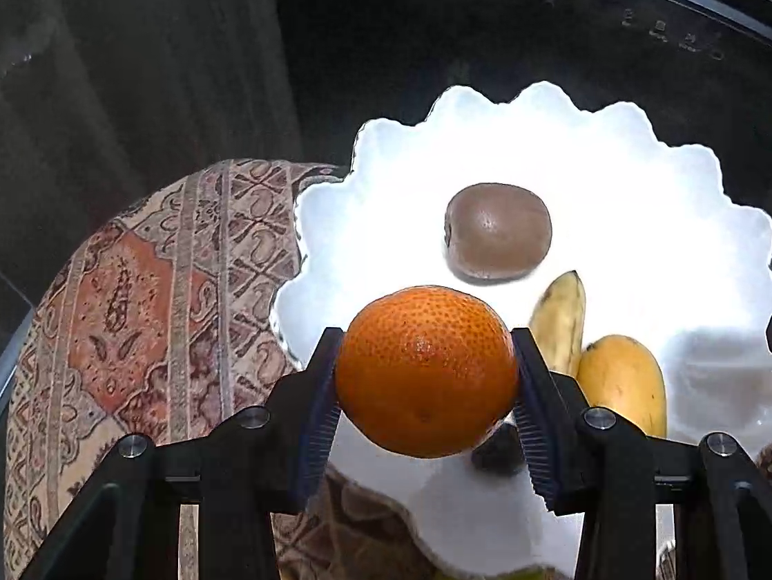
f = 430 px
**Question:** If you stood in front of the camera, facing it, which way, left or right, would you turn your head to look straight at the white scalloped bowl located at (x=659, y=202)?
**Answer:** left

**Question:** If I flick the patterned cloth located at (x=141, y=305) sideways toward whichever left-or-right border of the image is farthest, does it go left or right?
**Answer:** right

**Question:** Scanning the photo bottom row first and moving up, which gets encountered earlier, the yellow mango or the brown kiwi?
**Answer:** the yellow mango

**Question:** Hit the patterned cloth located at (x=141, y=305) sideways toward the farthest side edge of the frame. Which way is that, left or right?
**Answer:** right

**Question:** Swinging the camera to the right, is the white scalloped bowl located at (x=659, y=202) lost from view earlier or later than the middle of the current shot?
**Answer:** later

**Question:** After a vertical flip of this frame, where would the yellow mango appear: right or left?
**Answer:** right

